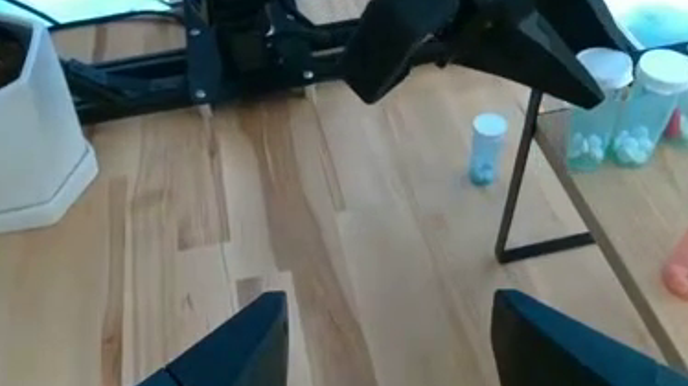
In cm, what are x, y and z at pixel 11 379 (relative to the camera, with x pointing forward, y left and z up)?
(41.7, 23.7, -13.3)

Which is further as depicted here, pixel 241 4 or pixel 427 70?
pixel 427 70

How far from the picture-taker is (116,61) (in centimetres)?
63.7

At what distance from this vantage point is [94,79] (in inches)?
22.27

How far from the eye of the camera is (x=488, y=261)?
18.33 inches

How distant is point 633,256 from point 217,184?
13.87 inches

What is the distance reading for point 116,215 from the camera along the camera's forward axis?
1.687 ft

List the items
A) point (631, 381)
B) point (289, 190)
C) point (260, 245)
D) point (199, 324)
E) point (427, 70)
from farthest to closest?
point (427, 70), point (289, 190), point (260, 245), point (199, 324), point (631, 381)

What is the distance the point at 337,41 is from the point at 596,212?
0.397 meters

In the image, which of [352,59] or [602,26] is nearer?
[352,59]

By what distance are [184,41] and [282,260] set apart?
32.9cm

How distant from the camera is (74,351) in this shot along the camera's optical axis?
1.409 ft

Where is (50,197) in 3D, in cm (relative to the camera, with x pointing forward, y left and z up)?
(49.9, 24.7, -0.4)

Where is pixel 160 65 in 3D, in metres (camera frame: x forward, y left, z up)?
(0.624, 0.191, 0.133)

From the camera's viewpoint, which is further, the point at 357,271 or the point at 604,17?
the point at 357,271

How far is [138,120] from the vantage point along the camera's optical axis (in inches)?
23.41

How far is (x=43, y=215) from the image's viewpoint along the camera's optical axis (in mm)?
499

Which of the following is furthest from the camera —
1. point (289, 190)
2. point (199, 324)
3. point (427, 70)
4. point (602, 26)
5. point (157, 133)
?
point (427, 70)

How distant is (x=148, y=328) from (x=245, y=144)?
0.199 meters

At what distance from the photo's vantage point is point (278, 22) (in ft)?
2.017

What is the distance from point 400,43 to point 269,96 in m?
0.368

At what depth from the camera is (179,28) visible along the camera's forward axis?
694 mm

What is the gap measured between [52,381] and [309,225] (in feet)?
0.733
